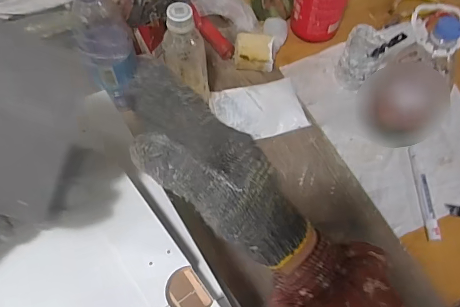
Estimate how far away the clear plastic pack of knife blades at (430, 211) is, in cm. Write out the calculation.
Edges: (420, 175), (436, 241)
True size: about 9.3 cm
Size in pixels = sqrt((436 - 420)^2 + (241 - 175)^2) = 68 px
Focal length: about 390 px
Distance from the camera = focal length * true size / size in pixels = 390 * 9.3 / 68 = 53.3 cm
